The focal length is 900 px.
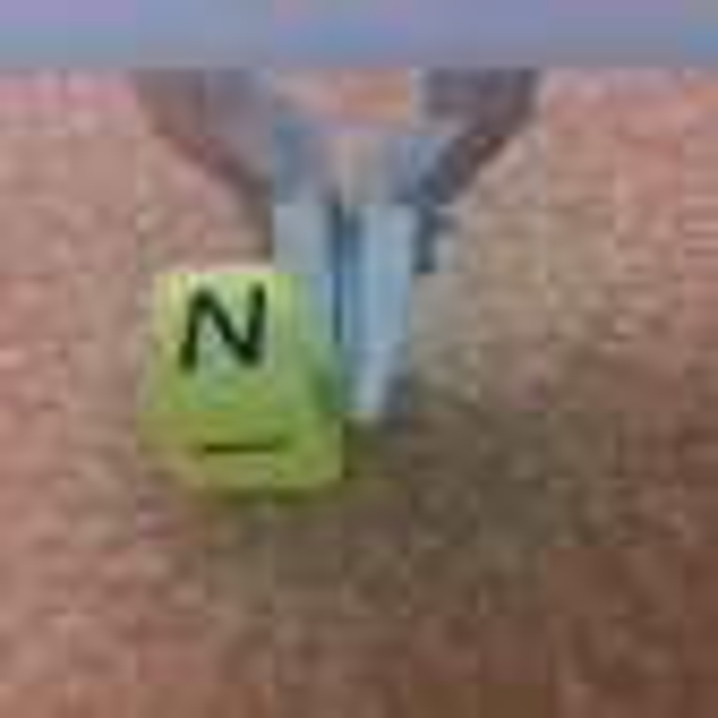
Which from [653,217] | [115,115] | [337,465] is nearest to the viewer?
[337,465]

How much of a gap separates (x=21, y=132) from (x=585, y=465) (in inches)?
7.65

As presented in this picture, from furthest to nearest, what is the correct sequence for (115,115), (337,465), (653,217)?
(115,115), (653,217), (337,465)

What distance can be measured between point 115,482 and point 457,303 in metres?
0.088

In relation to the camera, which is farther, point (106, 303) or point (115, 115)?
point (115, 115)

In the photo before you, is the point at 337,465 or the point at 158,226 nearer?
the point at 337,465

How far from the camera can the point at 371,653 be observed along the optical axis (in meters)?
0.169

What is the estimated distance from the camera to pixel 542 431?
0.626 ft

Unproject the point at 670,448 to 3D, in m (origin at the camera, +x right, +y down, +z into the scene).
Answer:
(0.062, 0.018, 0.184)

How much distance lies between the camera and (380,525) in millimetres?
184

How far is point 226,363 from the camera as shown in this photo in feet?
0.516

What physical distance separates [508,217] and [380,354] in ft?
0.156

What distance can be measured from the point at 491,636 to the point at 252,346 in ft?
0.229

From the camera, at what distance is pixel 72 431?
0.206 metres

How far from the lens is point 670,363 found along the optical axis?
196mm

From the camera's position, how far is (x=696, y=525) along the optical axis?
174 millimetres

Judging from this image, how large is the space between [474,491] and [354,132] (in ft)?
0.385

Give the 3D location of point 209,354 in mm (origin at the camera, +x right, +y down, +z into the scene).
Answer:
(-28, -1, 158)

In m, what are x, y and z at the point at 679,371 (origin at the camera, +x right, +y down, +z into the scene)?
(0.067, 0.002, 0.194)

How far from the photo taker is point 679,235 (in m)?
0.216

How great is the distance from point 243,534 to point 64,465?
46 millimetres

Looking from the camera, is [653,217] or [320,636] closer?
[320,636]

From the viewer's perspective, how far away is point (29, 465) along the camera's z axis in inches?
7.97
